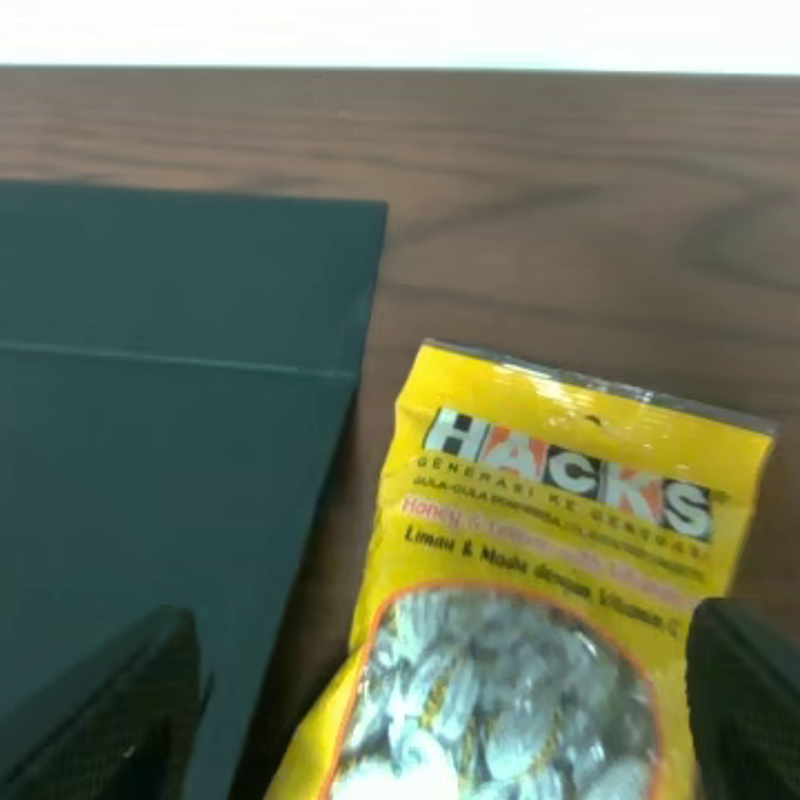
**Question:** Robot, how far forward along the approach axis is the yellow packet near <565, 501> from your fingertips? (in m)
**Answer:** 0.104

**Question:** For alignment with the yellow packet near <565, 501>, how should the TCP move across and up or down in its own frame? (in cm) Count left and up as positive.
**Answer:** -3.7, -4.2

